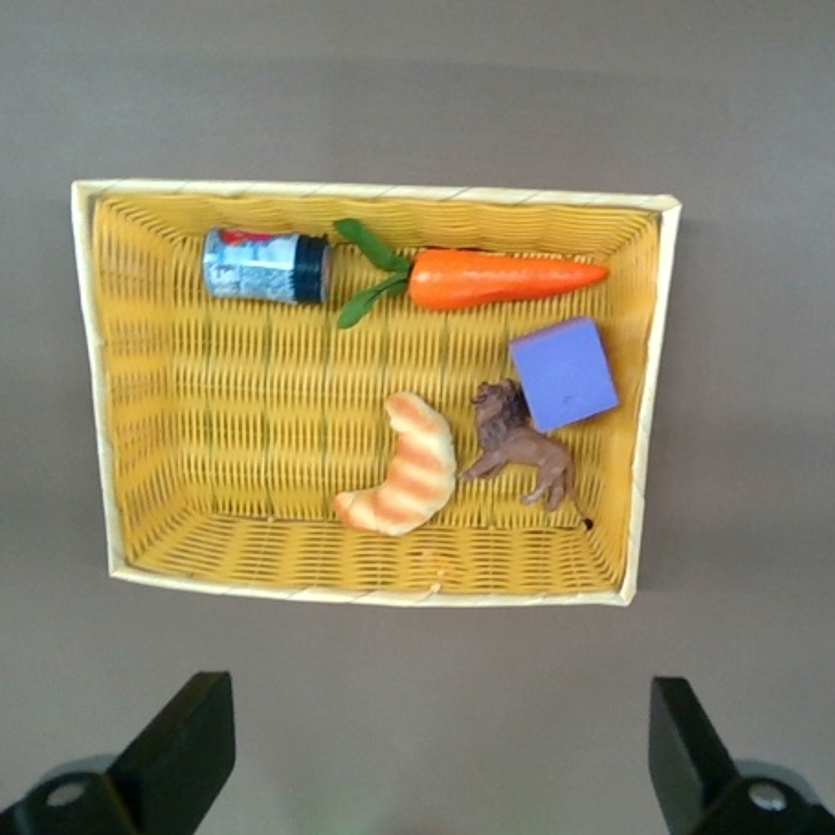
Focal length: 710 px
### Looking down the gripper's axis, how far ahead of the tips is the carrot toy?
The remaining forward travel before the fingers are even with the carrot toy is 344 mm.

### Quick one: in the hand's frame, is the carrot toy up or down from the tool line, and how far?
To bring the jaws onto the carrot toy vertically in the wrist view, the gripper should travel 130 mm up.

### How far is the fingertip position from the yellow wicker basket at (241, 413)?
The Euclidean distance from the gripper fingertips to the yellow wicker basket is 430 mm.

